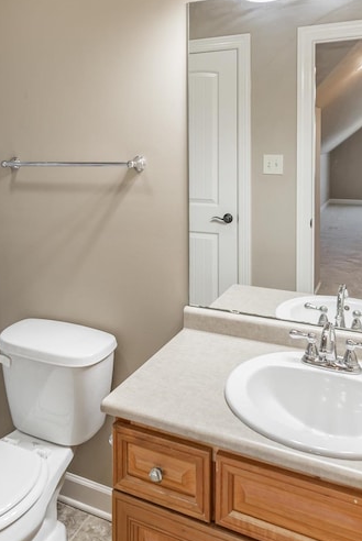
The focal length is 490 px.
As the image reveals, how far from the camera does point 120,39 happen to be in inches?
66.2

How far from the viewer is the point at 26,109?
6.32ft

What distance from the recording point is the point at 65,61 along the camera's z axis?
1.80m

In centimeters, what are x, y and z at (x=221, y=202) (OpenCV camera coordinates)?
(13, -24, 165)

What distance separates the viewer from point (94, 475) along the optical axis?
2119 mm

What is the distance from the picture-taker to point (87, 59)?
176 cm

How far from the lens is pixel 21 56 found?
6.20 feet

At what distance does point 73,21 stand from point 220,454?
61.7 inches

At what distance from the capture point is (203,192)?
166 centimetres

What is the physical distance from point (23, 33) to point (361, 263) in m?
1.55

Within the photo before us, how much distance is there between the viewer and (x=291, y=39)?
57.0 inches

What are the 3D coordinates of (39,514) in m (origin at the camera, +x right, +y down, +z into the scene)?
(-0.45, 0.74, 1.62)

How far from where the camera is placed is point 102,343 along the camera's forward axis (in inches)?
72.6

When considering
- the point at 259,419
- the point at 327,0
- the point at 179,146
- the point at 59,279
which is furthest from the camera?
the point at 59,279

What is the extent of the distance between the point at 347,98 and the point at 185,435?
1.04m

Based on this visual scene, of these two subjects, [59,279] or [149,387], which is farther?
[59,279]

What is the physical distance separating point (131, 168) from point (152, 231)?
9.6 inches

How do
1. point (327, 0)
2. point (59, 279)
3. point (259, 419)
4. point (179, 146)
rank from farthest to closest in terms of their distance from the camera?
point (59, 279) → point (179, 146) → point (327, 0) → point (259, 419)

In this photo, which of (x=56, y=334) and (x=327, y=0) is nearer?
(x=327, y=0)

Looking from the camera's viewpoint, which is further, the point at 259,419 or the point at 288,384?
the point at 288,384

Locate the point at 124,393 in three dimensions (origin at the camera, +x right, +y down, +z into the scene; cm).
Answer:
(-14, 30, 127)

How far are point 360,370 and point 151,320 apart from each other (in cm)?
77

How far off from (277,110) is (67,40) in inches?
34.8
